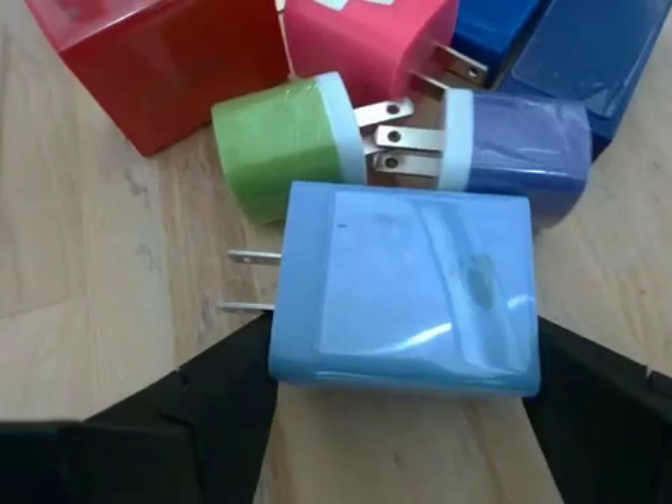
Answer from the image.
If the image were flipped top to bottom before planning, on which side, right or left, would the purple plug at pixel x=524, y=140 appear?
right
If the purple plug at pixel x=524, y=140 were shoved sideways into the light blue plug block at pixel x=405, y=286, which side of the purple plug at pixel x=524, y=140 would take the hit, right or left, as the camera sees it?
left
